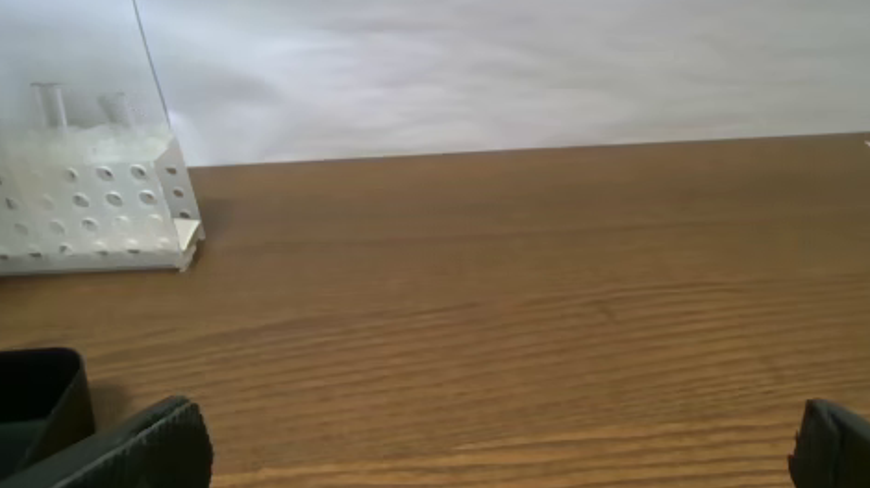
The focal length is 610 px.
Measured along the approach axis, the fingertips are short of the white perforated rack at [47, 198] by 27.1 cm.
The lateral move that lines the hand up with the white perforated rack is 32.7 cm left.
